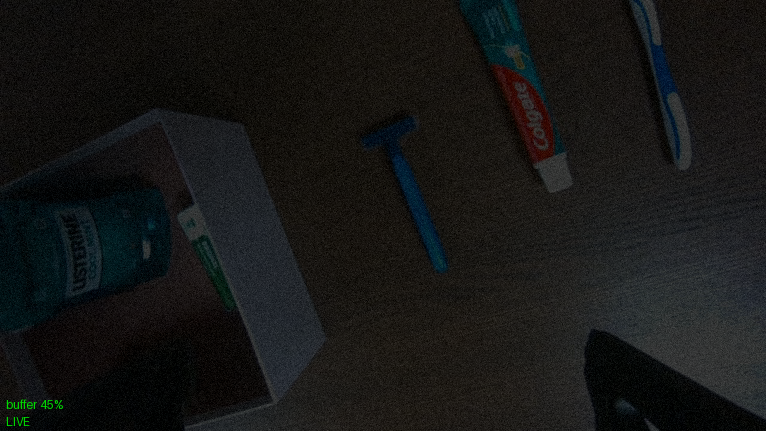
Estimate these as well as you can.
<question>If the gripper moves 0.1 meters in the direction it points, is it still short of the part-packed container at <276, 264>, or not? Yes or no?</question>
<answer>Yes</answer>
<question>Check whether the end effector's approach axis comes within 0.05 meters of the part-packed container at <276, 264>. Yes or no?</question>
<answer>No</answer>
